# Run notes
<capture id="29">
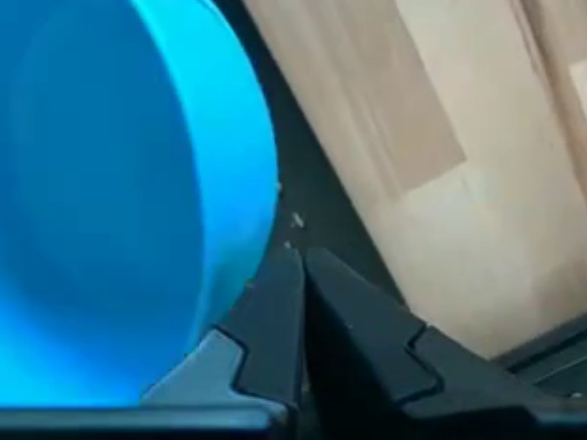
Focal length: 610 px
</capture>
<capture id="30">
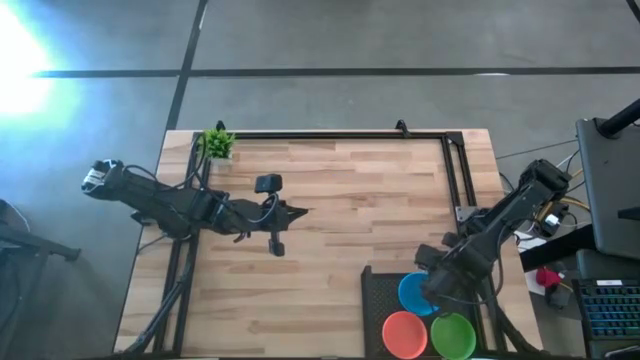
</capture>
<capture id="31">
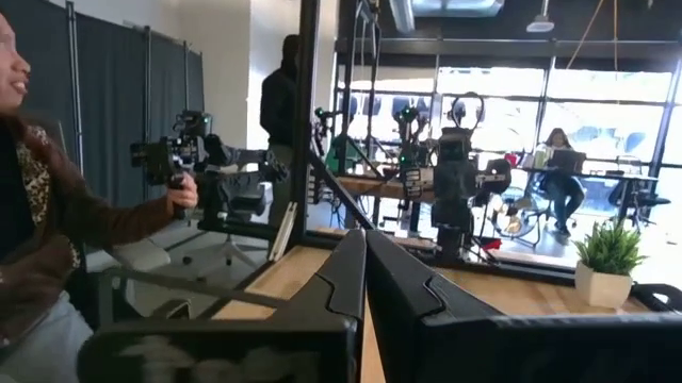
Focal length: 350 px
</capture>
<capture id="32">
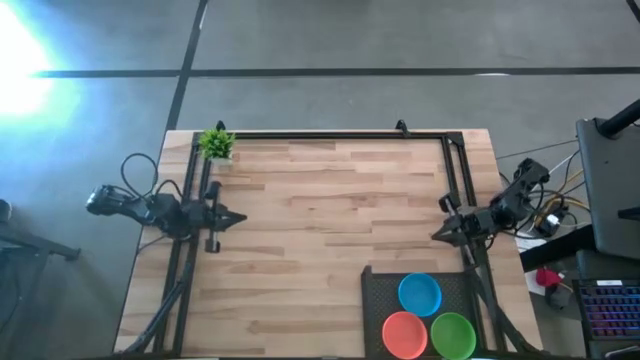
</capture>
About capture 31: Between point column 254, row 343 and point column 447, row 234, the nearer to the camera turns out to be point column 254, row 343.
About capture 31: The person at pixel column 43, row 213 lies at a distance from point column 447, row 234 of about 34 in.
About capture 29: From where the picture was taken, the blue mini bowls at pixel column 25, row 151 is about 7 in away.
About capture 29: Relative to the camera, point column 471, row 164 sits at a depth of 9 in.
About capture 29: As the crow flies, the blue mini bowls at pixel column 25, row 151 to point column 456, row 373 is 6 in.
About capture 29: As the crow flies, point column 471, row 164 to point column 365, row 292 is 6 in.
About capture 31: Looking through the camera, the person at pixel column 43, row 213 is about 28 in away.
